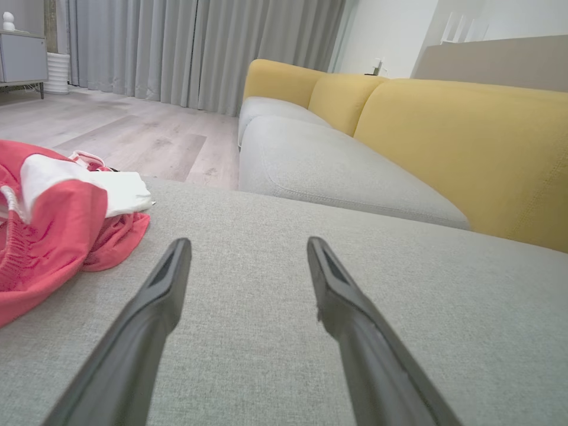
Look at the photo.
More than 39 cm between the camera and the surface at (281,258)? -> no
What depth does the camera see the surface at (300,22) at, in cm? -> 339.7 cm from the camera.
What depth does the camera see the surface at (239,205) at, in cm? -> It's roughly 41.5 cm from the lens.
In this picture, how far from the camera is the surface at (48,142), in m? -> 1.444 m, roughly.
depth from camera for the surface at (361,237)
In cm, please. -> Somewhere near 40.1 cm.
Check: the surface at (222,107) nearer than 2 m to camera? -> no
